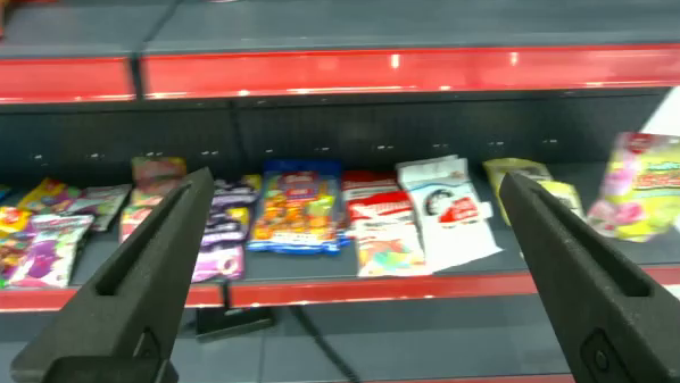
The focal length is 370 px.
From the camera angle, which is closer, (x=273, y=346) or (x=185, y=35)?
(x=185, y=35)

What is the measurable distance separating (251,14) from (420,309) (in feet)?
2.787

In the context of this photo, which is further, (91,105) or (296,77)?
(91,105)

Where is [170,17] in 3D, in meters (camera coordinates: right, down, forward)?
(-0.190, -0.195, 0.415)

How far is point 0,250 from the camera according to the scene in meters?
0.685

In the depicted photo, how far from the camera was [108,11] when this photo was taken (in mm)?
432

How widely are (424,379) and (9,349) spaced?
1043 millimetres

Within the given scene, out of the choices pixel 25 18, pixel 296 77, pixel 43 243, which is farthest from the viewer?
pixel 43 243

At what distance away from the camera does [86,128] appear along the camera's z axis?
2.420 ft

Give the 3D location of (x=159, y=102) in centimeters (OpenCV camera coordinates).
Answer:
(-34.5, -16.9, 70.7)

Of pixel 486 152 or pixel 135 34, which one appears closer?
pixel 135 34

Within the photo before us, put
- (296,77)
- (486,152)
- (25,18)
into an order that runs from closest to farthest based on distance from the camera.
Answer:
(296,77), (25,18), (486,152)

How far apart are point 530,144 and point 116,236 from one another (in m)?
0.885

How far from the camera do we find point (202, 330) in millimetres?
923

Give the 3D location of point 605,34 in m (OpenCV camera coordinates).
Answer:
(0.256, -0.151, 0.363)

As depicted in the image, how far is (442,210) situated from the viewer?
0.694m

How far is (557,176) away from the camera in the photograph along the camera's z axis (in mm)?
824

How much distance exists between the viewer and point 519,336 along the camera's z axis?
96.8cm

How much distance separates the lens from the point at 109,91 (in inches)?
13.93

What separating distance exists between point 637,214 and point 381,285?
478 millimetres

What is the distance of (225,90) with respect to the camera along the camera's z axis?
1.157 feet

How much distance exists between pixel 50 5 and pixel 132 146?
348mm

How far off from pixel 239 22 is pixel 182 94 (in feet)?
0.361
